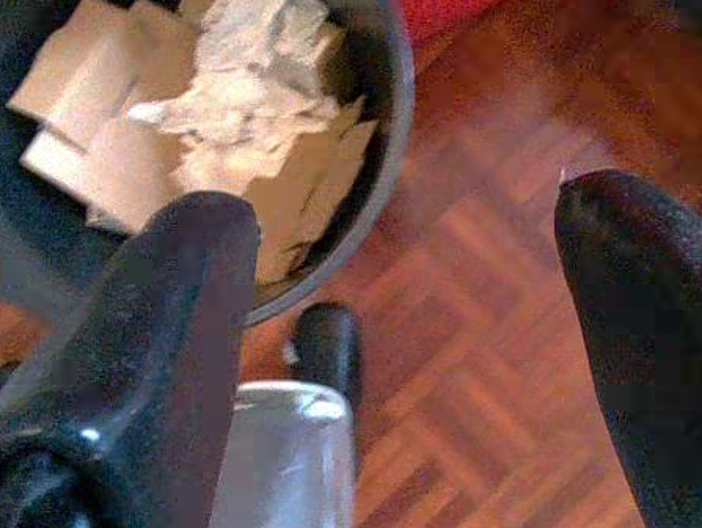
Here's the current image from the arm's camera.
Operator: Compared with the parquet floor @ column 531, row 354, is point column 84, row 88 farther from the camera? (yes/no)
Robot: No.
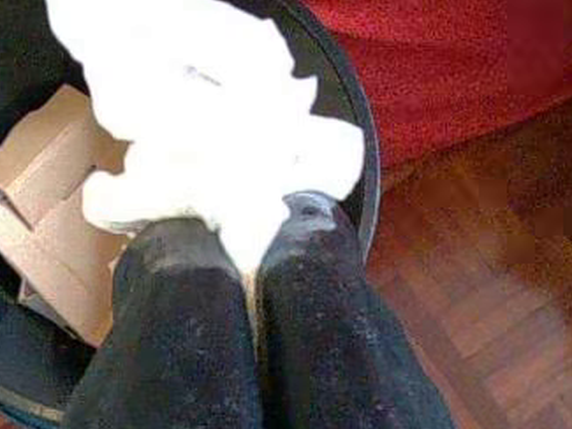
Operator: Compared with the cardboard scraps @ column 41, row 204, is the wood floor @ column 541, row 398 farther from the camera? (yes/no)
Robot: Yes.
